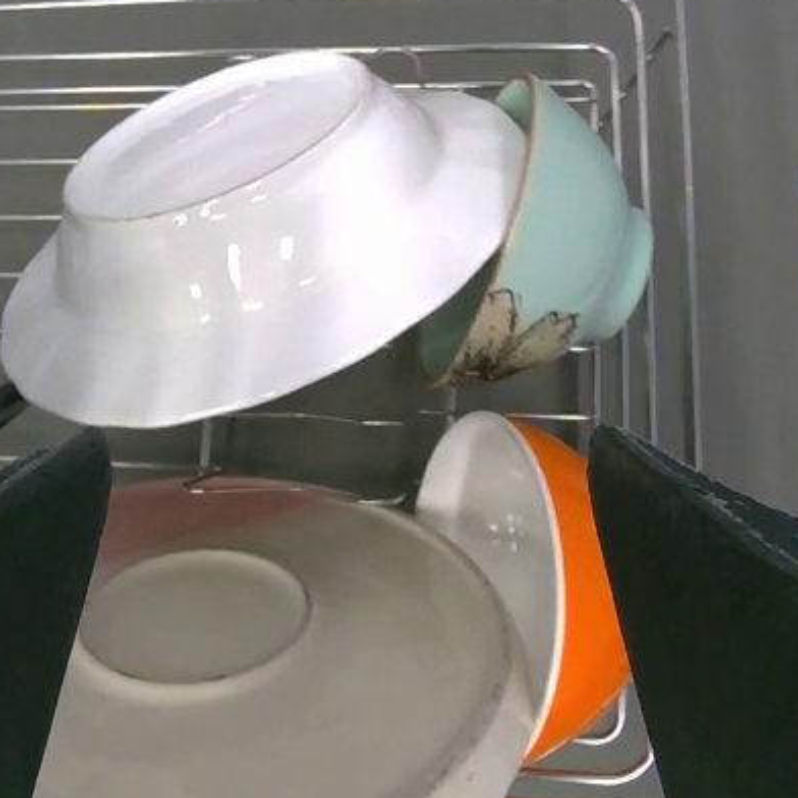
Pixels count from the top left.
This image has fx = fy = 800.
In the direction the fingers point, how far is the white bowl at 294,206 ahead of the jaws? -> 95 millimetres
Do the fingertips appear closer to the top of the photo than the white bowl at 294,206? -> No
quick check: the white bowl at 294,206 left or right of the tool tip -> Left
